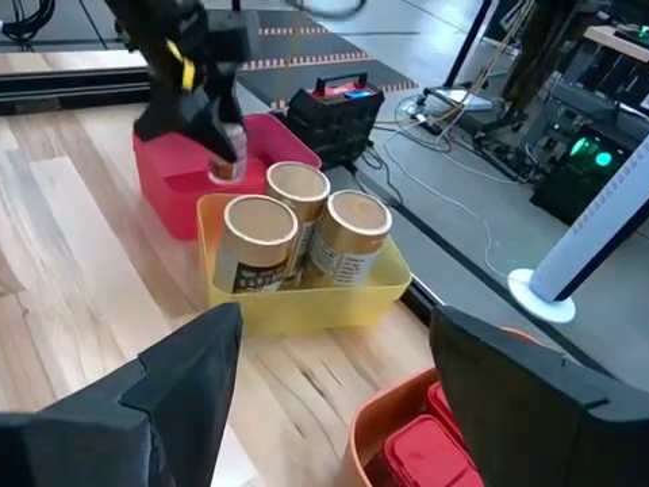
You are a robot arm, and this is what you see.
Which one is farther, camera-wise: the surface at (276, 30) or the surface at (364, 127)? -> Probably the surface at (276, 30).
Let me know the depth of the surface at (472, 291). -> It's 1.90 meters away.
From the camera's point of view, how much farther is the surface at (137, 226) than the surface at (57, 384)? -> That's about 0.14 meters.
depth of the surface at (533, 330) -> I'd estimate 1.83 meters.
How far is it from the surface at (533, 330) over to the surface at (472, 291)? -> Straight line: 0.28 meters.
